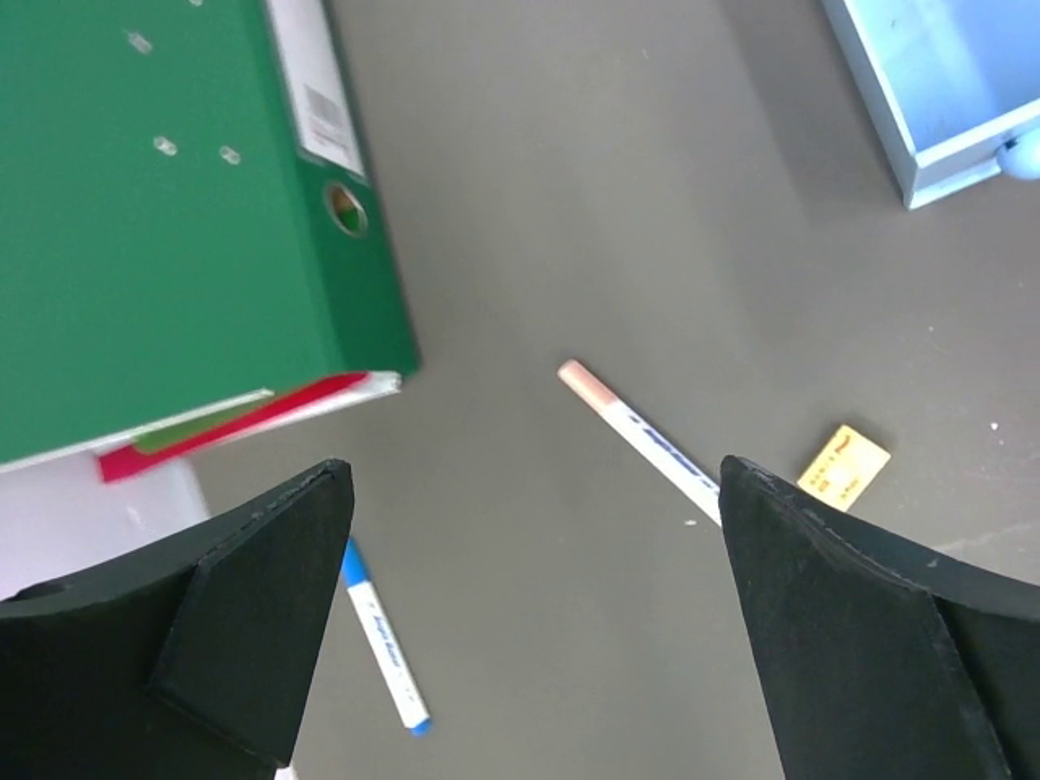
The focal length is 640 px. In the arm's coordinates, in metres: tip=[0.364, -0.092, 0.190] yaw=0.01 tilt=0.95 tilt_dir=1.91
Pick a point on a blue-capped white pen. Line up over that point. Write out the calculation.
Blue-capped white pen: pixel (413, 714)
Going straight down, the gripper lands at: (682, 433)
Offset right in the image ≈ -0.156 m
Offset up in the image ≈ -0.166 m
Image right, in the arm's axes = (cos(yaw), sin(yaw)) = (cos(0.01), sin(0.01)) = (1.000, 0.010)
Image up, in the arm's axes = (-sin(yaw), cos(yaw)) = (-0.010, 1.000)
Move = offset right × image right + offset up × image up = -0.156 × (1.000, 0.010) + (-0.166) × (-0.010, 1.000) = (-0.154, -0.168) m
Target = tip + move = (0.364, -0.092) + (-0.154, -0.168) = (0.210, -0.260) m
Distance to move = √((-0.154)² + (-0.168)²) = 0.228 m
Lined up before moving (within 0.02 m)? 0.228 ≥ 0.02, so no
